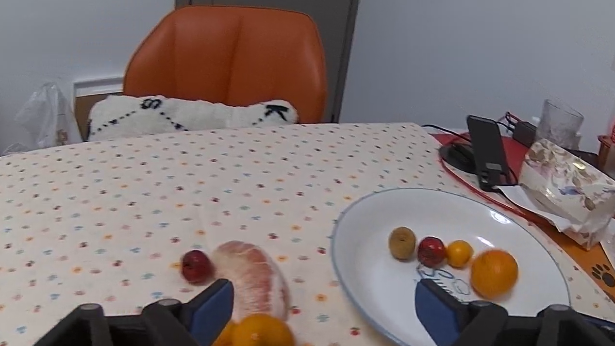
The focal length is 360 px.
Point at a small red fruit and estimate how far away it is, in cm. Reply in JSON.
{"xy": [430, 250], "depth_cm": 29.6}
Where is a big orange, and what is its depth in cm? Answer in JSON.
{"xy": [493, 273], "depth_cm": 26.9}
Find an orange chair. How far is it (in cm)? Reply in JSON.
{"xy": [228, 62], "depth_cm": 77.6}
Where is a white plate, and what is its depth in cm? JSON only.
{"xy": [543, 258], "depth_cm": 28.7}
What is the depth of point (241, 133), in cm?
50.0
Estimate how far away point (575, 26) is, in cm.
68.6
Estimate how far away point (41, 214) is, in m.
0.29
